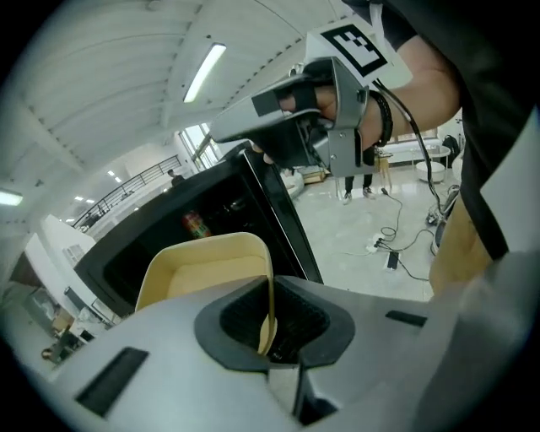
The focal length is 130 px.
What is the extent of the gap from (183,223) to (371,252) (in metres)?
1.480

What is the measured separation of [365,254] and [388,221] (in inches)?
22.47

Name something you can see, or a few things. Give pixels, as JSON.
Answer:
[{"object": "mini fridge", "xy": [153, 245]}, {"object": "yellow container", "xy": [198, 274]}]

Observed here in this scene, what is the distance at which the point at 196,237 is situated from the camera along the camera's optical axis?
41.4 cm

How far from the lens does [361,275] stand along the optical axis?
2.994ft

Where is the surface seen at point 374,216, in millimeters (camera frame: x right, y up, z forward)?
(1325, -16, 1355)

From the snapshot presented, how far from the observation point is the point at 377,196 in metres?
1.595

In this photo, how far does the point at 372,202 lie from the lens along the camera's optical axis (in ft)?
5.111

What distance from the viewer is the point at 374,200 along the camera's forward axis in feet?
5.144

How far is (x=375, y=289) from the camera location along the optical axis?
2.470ft

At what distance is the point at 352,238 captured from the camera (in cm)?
127.8

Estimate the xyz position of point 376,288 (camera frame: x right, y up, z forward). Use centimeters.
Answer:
(85.7, -58.8, 75.9)

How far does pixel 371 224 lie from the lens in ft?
4.223

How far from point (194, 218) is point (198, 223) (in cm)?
2.3
